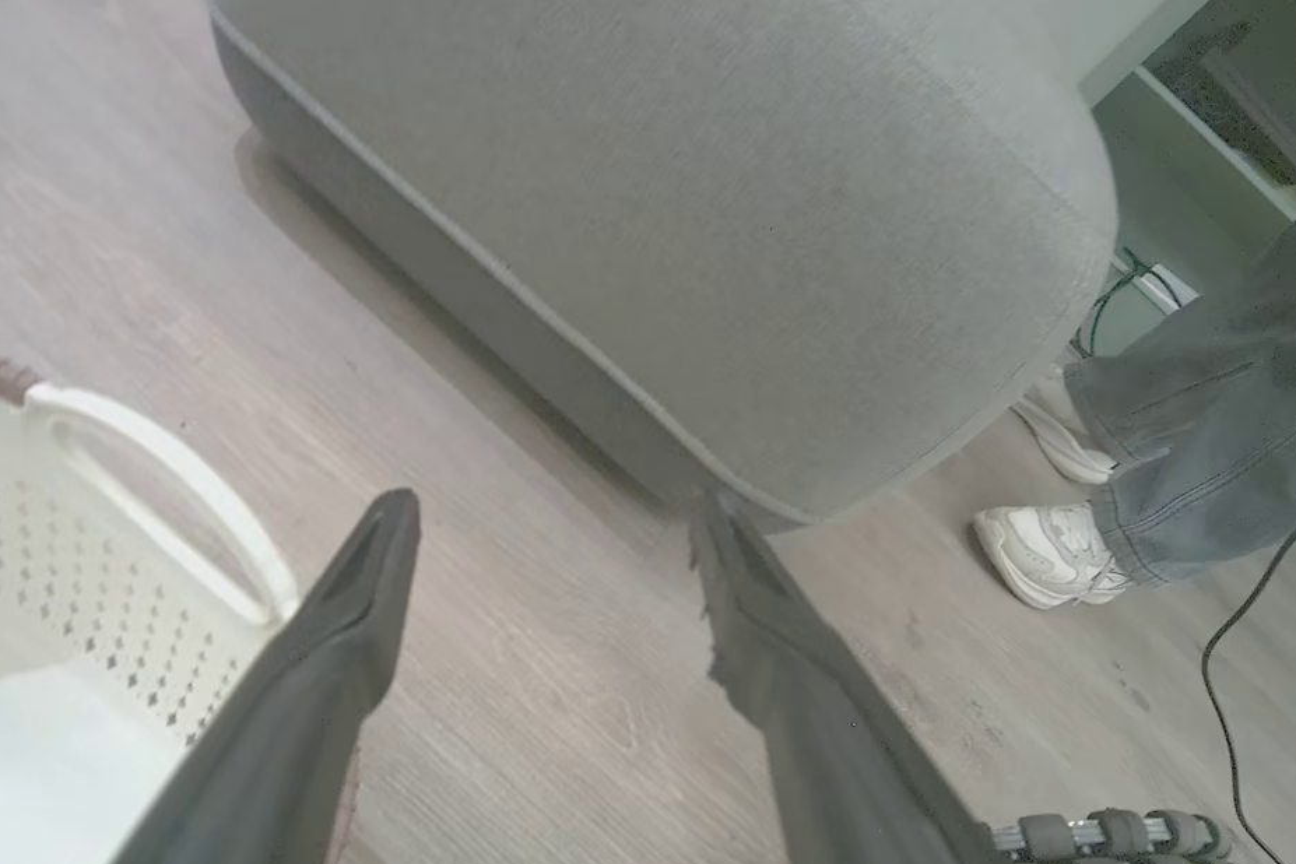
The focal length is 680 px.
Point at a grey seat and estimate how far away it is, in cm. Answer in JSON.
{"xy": [724, 162], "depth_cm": 34.7}
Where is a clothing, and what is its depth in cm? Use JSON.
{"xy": [1284, 400], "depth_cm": 63.3}
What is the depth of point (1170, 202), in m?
1.379
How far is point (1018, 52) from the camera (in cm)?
32.8
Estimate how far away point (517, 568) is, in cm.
45.9
